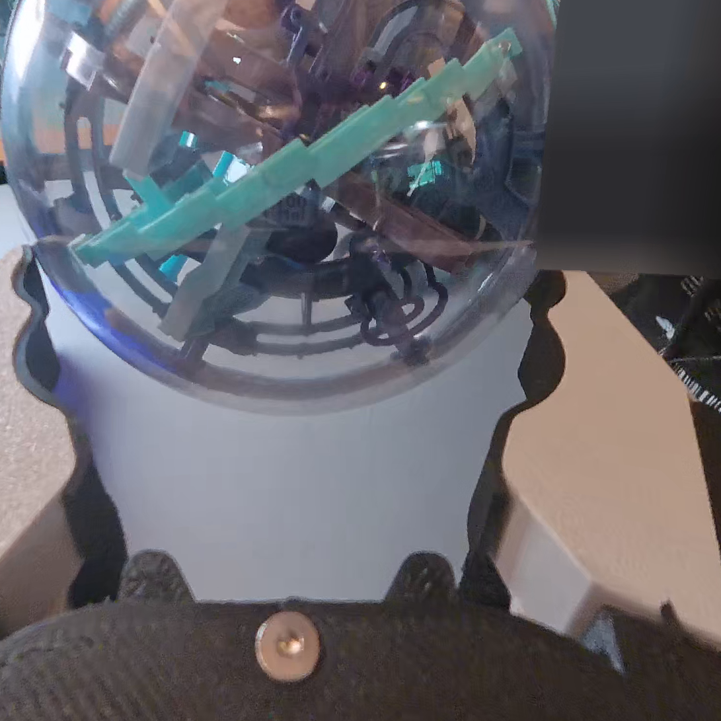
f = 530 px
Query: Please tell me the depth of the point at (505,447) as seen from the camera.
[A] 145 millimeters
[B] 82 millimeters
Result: [B] 82 millimeters
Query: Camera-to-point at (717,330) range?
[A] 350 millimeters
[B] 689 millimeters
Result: [A] 350 millimeters
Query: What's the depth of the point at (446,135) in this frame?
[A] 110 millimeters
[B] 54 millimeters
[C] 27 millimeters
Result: [A] 110 millimeters
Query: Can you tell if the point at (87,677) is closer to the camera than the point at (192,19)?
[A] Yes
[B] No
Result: [A] Yes
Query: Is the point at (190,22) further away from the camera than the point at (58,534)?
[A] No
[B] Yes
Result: [B] Yes
